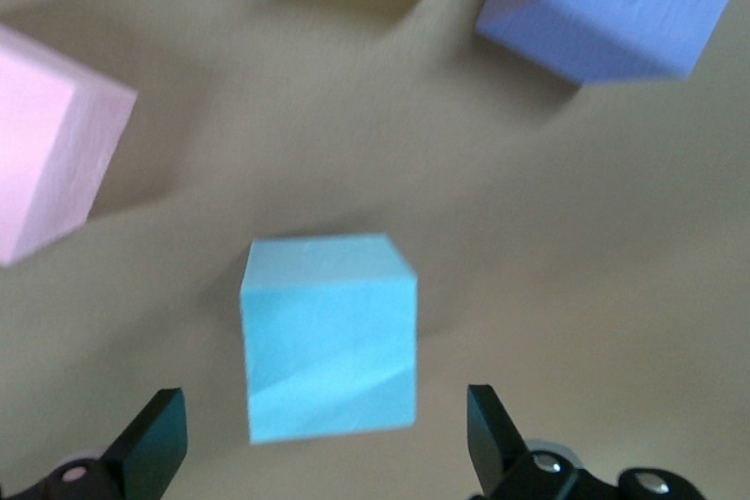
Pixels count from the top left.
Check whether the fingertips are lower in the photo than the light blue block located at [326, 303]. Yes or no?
Yes.
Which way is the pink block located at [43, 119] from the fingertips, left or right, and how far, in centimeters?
For the pink block located at [43, 119]: 8.0 cm left.
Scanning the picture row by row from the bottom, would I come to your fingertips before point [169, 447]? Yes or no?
No.
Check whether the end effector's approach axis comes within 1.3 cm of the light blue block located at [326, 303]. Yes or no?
no
